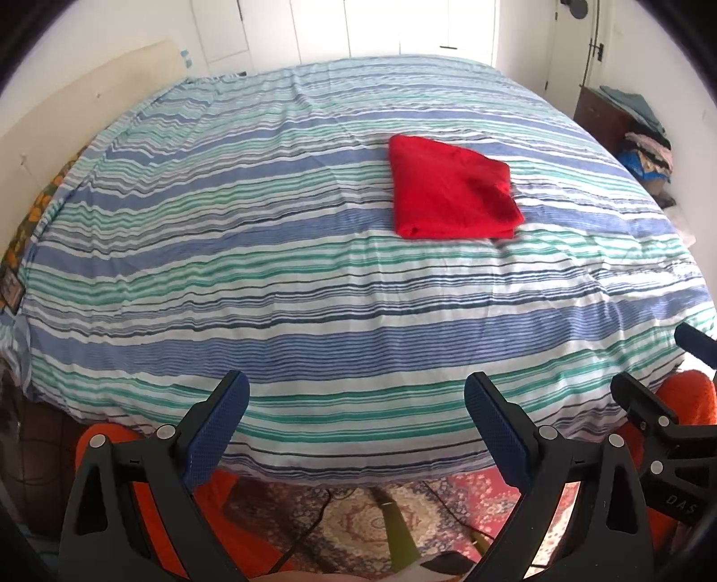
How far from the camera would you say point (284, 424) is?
0.253 m

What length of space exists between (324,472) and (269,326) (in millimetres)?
180

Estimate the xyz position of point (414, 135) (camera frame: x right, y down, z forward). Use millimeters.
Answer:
(131, -366, 536)

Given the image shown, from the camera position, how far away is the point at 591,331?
27.9 centimetres

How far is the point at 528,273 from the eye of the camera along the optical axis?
1.101ft

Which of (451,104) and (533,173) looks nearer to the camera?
(533,173)

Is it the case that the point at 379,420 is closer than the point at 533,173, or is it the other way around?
the point at 379,420

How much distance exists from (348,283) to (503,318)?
0.200m

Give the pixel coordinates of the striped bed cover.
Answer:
(268, 268)

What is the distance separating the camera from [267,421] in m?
0.253

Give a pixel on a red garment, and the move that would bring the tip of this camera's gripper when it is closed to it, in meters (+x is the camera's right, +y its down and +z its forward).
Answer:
(450, 190), offset (0.161, -0.216, 0.295)

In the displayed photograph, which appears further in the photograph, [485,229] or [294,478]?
[485,229]

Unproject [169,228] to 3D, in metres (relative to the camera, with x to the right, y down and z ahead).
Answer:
(-0.366, -0.132, 0.431)

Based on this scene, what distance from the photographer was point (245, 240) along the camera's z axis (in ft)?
1.309

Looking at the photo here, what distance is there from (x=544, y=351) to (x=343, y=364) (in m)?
0.246

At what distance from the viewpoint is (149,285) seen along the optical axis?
0.366 meters

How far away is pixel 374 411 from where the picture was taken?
26.1cm

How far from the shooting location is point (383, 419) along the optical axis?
0.840 feet
